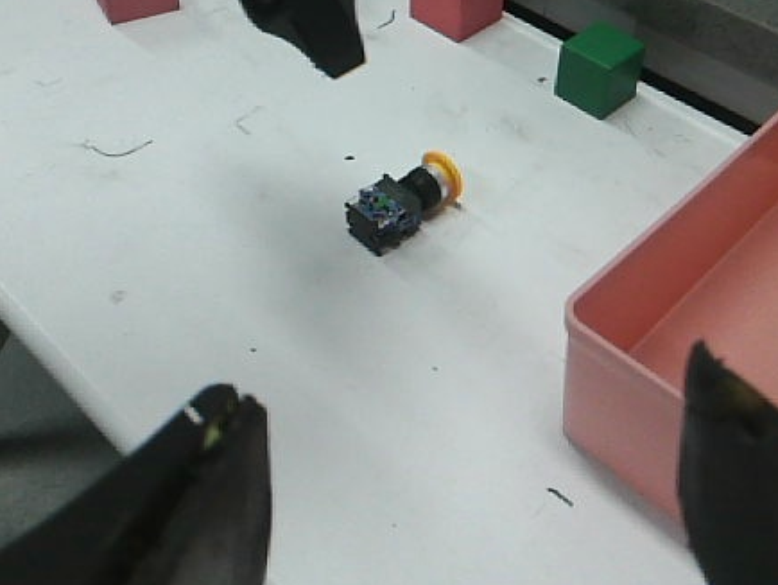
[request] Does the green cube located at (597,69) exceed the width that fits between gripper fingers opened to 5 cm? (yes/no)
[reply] yes
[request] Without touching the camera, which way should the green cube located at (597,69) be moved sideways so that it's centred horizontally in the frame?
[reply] left
